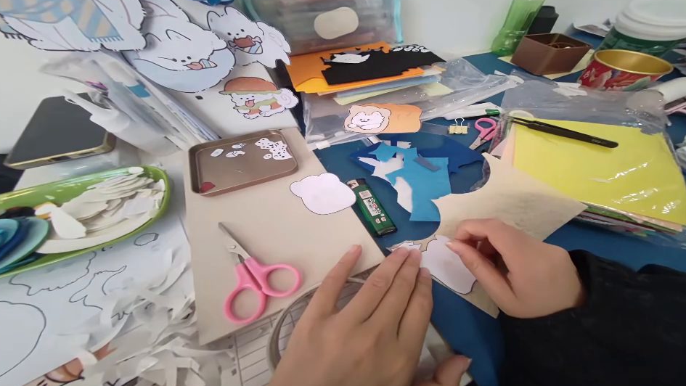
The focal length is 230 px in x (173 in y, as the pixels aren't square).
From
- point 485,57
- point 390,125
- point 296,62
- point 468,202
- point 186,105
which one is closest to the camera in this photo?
point 468,202

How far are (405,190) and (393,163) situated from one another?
1.84 inches

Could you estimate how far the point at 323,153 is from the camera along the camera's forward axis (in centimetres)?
29.7

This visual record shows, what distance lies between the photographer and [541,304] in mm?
122

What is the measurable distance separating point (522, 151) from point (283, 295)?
27.5 cm

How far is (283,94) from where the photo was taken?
10.50 inches

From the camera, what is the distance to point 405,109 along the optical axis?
0.23 metres

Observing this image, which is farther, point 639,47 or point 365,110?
point 639,47

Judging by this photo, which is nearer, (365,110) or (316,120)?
(365,110)

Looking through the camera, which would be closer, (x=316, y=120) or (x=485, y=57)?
(x=316, y=120)

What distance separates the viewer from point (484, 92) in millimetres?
231

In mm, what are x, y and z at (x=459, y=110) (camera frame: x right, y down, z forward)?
(171, -163, 303)

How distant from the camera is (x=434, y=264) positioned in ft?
0.64

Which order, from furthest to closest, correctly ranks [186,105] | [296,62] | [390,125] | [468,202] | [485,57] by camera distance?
[485,57], [296,62], [186,105], [390,125], [468,202]

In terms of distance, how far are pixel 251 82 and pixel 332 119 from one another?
9.4 cm

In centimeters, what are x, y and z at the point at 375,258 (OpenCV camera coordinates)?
(2.8, 7.0, 19.1)

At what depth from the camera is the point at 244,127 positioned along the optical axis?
0.31m

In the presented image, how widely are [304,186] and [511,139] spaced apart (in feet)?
0.77

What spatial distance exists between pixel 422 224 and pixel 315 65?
29.4 centimetres

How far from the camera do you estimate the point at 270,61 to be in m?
0.23

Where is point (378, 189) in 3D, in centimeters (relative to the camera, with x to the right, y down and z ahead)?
(4.0, -0.6, 25.2)

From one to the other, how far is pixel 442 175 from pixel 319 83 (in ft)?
0.65

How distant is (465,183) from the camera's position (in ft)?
0.80
